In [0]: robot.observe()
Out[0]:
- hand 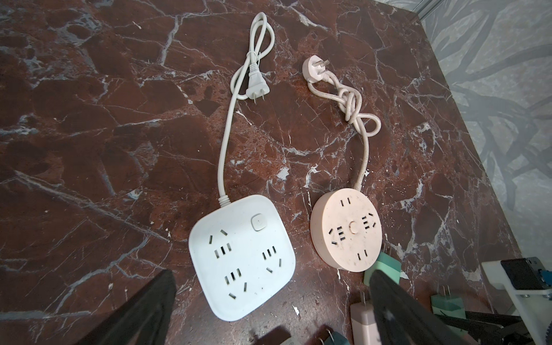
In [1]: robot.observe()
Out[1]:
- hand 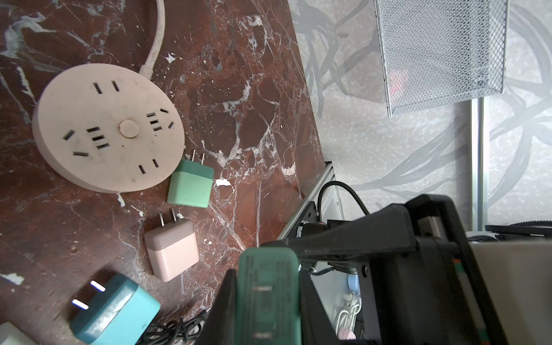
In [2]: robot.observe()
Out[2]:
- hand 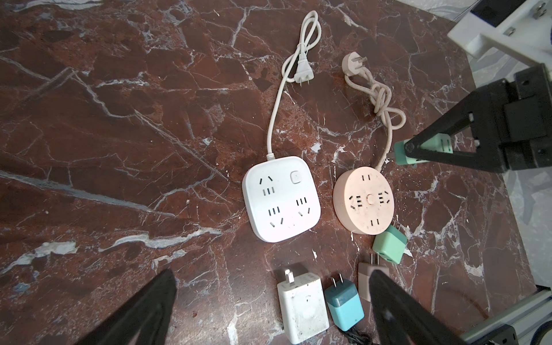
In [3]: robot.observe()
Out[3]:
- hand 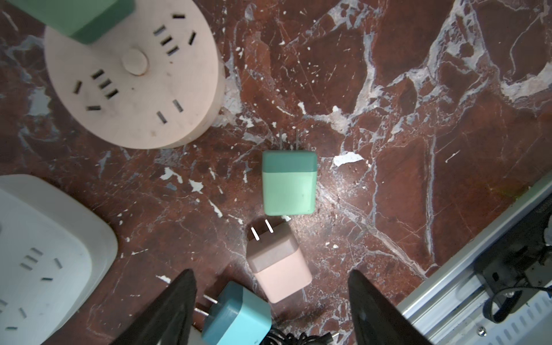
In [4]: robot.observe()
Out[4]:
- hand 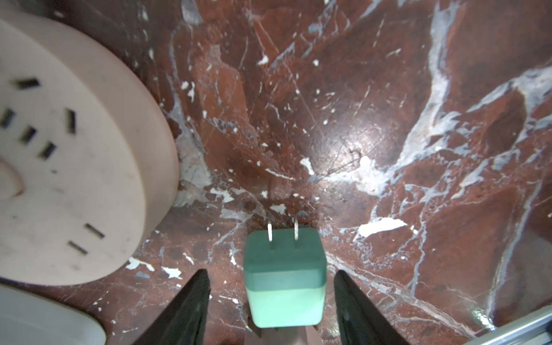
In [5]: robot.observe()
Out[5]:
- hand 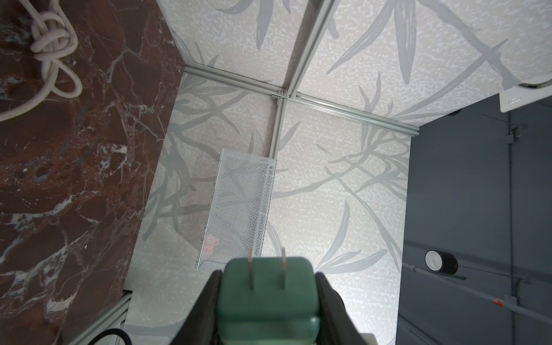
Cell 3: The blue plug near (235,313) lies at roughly 15 cm from the camera.
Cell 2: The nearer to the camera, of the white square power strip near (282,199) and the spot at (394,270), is the white square power strip near (282,199).
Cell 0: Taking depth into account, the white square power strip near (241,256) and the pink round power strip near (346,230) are 14 cm apart.
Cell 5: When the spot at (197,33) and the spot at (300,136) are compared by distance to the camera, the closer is the spot at (197,33).
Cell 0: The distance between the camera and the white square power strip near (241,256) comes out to 20 cm.
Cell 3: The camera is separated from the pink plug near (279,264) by 15 cm.
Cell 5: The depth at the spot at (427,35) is 45 cm.
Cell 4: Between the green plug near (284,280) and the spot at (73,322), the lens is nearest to the green plug near (284,280).
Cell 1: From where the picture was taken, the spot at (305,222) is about 45 cm away.
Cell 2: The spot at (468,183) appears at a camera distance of 45 cm.
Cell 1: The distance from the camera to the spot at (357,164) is 64 cm.
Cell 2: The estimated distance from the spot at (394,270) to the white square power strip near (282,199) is 25 cm.
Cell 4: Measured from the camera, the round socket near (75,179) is 7 cm away.
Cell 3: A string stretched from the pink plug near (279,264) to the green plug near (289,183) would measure 6 cm.
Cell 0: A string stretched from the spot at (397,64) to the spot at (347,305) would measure 49 cm.
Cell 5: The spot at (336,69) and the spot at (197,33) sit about 43 cm from each other.
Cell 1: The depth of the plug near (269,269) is 8 cm.
